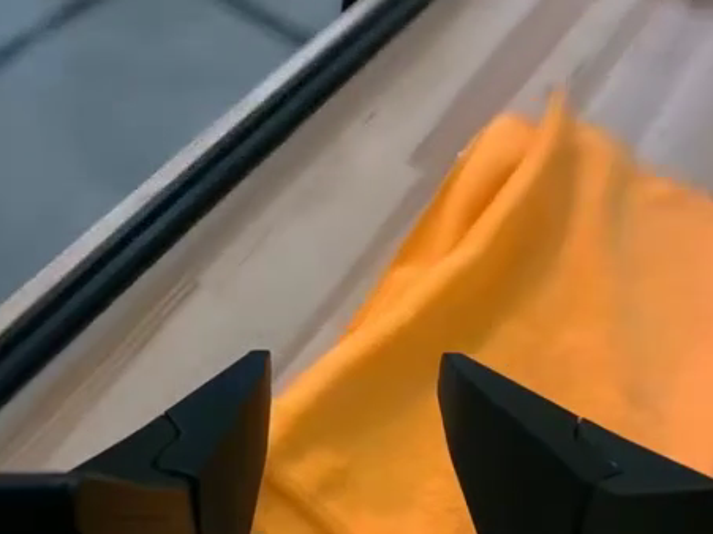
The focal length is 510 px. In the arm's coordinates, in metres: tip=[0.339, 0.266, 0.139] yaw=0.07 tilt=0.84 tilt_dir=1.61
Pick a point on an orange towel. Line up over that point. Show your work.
Orange towel: at (579, 274)
Spot straight below the gripper: (330, 478)
Error right in the picture ≈ 0.145 m
Error up in the picture ≈ 0.112 m
Picture right, in the arm's axes = (cos(yaw), sin(yaw)) = (cos(0.07), sin(0.07)) = (0.998, 0.070)
Picture up, in the arm's axes = (-sin(yaw), cos(yaw)) = (-0.070, 0.998)
Move = error right × picture right + error up × picture up = 0.145 × (0.998, 0.070) + 0.112 × (-0.070, 0.998) = (0.137, 0.122) m
Goal = tip + move = (0.339, 0.266) + (0.137, 0.122) = (0.476, 0.388) m
Distance to move = √(0.137² + 0.122²) = 0.183 m
Lined up already (within 0.02 m)? 0.183 ≥ 0.02, so no
